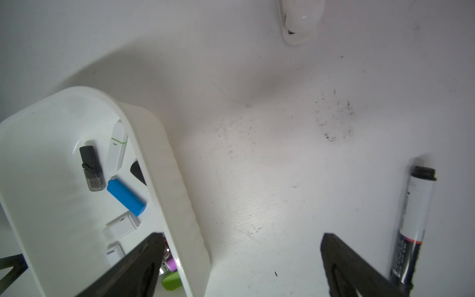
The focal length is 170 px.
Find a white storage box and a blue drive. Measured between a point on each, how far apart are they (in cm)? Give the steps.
White storage box: pixel (58, 214), depth: about 19.9 cm
Blue drive: pixel (117, 189), depth: about 20.3 cm
Gap across the image: about 7.4 cm
Depth gap = 20.3 - 19.9 = 0.4 cm
Total distance = sqrt(gap across the image^2 + depth gap^2) = sqrt(7.4^2 + 0.4^2) = 7.4 cm
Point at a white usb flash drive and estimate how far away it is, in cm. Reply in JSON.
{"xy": [119, 135], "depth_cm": 20.2}
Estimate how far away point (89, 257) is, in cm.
21.2
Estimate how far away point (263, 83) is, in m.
0.172
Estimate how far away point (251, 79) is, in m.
0.173
